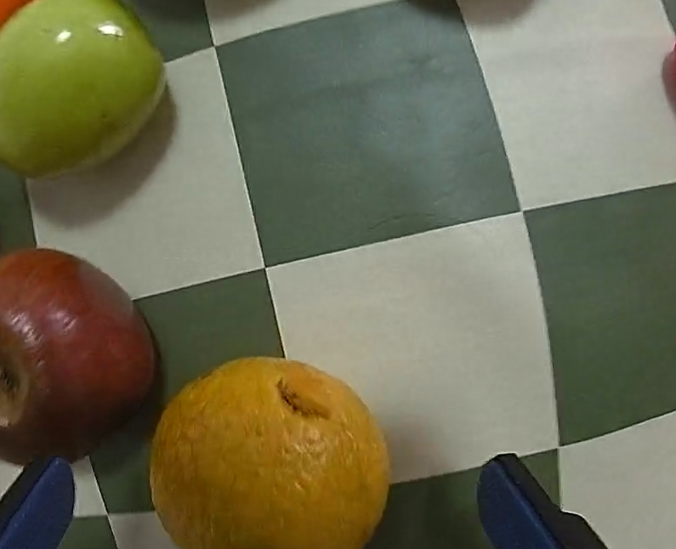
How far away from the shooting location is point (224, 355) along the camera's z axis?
0.16 metres

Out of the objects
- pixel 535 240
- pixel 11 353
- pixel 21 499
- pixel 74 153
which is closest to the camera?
pixel 21 499

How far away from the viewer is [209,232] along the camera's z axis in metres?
0.16

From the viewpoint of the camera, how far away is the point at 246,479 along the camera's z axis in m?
0.11

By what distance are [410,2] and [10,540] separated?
0.586ft

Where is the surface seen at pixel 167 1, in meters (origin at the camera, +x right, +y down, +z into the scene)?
(-0.057, -0.098, 0.161)

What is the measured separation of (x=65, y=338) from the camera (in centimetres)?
12.2

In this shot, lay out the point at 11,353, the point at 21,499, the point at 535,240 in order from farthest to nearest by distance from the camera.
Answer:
the point at 535,240 → the point at 11,353 → the point at 21,499

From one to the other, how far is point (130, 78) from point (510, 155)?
114mm

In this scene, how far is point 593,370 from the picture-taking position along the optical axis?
0.15 meters

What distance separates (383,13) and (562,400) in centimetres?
13.6

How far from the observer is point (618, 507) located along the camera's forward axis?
6.05 inches

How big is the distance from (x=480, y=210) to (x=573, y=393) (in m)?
0.07

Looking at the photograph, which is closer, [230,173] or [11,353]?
[11,353]

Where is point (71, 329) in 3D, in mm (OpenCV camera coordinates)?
(-70, 14, 125)

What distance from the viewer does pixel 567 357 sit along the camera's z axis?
154 mm

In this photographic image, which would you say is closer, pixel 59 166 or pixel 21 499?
pixel 21 499

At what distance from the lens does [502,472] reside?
103mm

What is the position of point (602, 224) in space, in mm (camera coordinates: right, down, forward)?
(85, -17, 152)

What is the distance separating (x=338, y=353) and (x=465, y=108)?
8.6 centimetres

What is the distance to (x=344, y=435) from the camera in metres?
0.12

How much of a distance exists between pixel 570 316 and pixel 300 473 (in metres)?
0.10

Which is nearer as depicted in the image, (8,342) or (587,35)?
(8,342)
